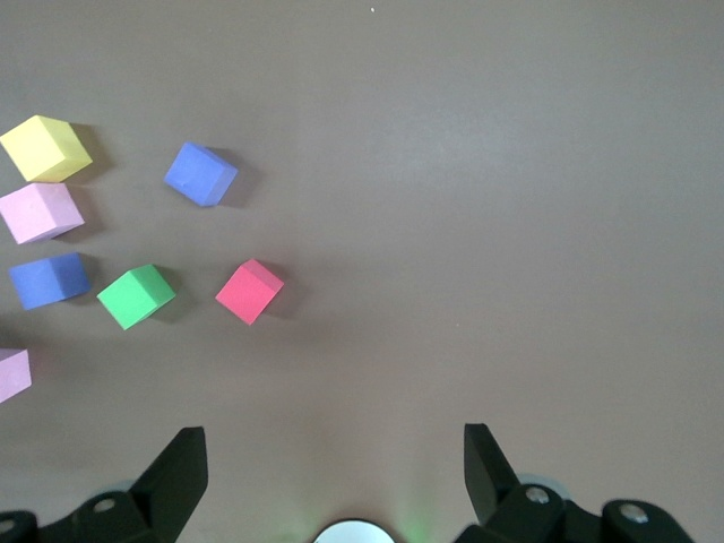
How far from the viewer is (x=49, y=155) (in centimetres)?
56.1

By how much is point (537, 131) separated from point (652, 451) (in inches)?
20.89

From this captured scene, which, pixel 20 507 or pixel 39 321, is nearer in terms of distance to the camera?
pixel 39 321

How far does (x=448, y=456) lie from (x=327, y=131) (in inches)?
20.79

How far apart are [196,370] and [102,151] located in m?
0.348

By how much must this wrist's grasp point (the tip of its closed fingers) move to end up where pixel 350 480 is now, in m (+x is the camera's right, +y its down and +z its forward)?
(-0.013, 0.274, 0.539)

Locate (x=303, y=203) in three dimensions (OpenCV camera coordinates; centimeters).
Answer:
(-8.7, -10.0, 62.5)

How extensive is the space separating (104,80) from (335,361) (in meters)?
0.514

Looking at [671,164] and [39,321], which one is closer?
[671,164]

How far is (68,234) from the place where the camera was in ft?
2.097

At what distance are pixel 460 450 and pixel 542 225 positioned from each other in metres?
0.370

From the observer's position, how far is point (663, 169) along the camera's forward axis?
60.8 centimetres

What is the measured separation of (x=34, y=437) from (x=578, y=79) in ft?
3.225

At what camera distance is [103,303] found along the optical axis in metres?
0.658

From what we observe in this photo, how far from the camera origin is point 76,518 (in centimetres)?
9.9

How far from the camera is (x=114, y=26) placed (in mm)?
587

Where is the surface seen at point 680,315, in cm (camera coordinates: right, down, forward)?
(47.0, 6.2, 64.5)

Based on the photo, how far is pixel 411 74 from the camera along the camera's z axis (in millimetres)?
592

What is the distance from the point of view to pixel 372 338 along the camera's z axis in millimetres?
659

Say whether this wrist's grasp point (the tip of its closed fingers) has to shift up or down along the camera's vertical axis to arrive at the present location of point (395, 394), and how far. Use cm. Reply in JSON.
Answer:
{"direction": "down", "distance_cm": 12.7}

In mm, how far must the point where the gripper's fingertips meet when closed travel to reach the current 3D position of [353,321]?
491

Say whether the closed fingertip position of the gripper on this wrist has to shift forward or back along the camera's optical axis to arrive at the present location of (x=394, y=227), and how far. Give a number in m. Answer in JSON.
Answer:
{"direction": "forward", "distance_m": 0.465}

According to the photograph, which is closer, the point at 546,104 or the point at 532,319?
the point at 546,104

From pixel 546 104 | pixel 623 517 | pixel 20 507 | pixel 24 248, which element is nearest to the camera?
pixel 623 517

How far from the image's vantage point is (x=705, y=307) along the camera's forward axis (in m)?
0.642

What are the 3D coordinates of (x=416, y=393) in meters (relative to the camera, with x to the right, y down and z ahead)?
(0.080, 0.184, 0.674)

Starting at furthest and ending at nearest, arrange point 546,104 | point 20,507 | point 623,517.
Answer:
point 20,507 → point 546,104 → point 623,517
